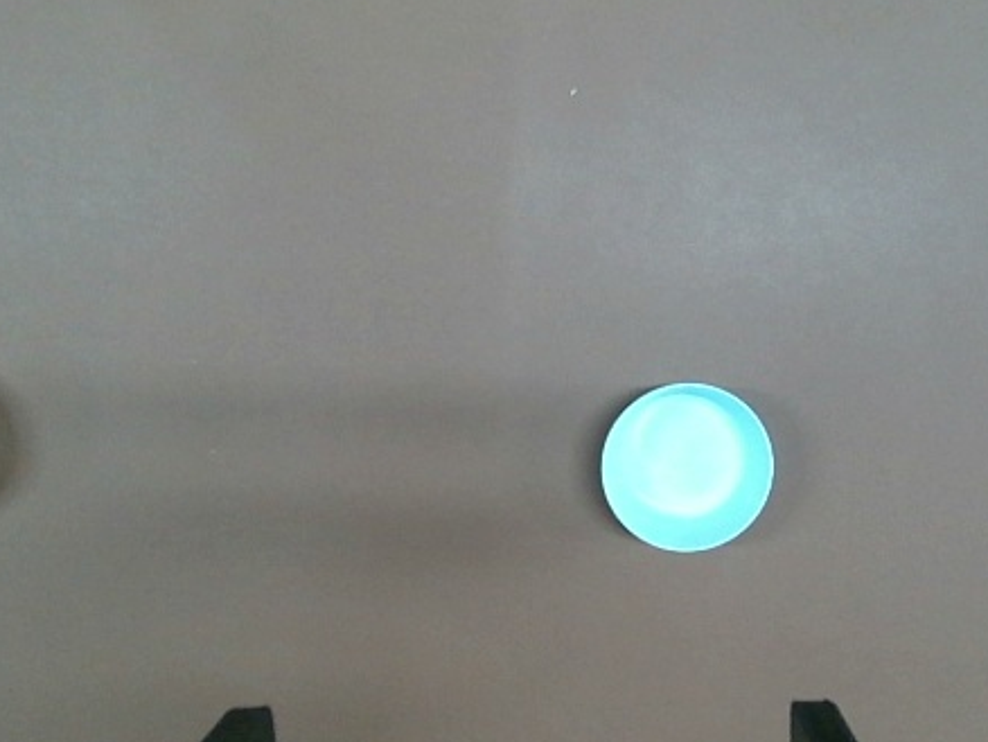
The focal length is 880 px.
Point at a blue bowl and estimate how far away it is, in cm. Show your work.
Location: (689, 470)
Edge pixels: (598, 467), (774, 467)
Apparent size = 774 - 598 = 176 px
True size ≈ 12.6 cm
Depth = focal length · true size / apparent size = 880 · 12.6 / 176 = 63.0 cm
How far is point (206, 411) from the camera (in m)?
0.653
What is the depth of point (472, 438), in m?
0.652
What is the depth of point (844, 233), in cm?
62.9
